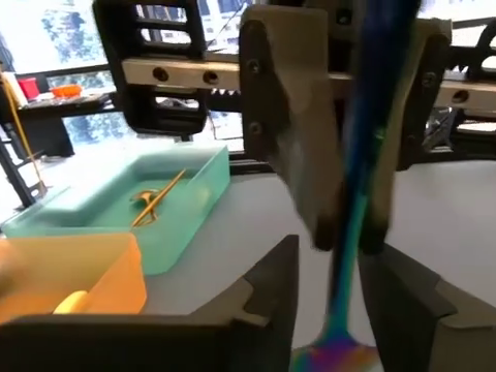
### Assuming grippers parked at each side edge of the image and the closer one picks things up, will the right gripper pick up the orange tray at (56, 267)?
no

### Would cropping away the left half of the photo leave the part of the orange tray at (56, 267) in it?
no

